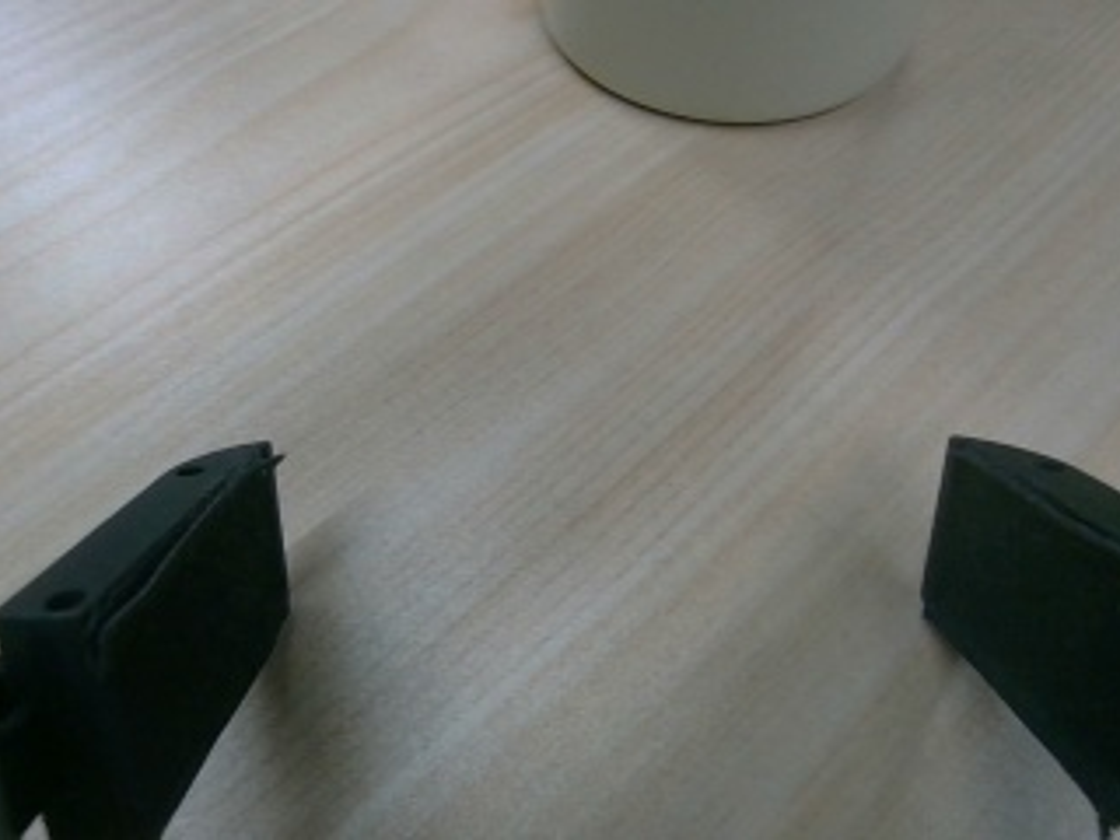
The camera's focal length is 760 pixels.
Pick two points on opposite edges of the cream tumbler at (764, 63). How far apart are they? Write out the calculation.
Physical size: about 6.4 cm
Edges: (572, 63), (897, 63)
Size in the image = 897 - 572 = 325 px
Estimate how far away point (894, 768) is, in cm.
9.2
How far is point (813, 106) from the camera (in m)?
0.144
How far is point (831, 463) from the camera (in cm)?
11.1
